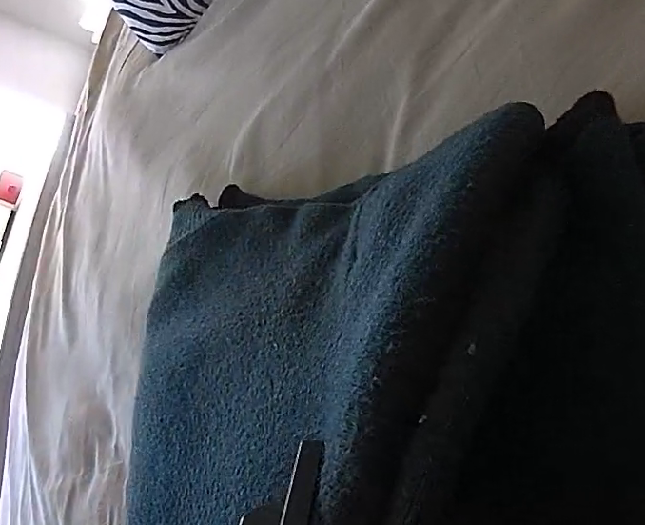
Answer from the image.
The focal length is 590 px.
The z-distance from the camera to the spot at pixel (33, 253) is 159.1 centimetres.
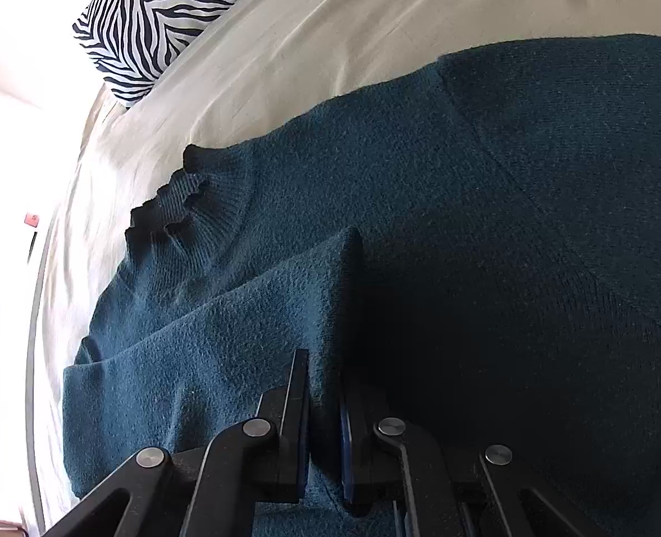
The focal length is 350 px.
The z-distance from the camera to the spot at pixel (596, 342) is 7.4 centimetres.
